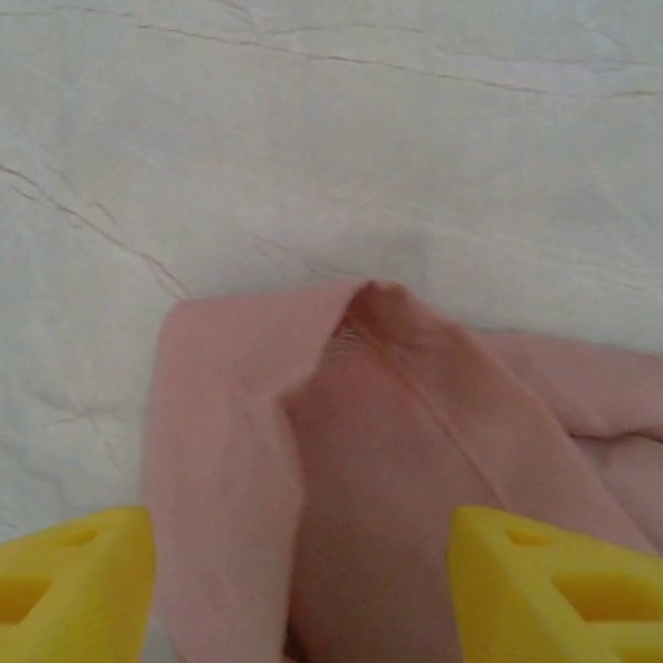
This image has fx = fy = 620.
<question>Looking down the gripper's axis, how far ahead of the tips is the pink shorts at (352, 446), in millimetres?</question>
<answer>I'd say 45mm.</answer>
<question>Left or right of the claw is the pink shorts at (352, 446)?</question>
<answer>Right for the pink shorts at (352, 446).</answer>
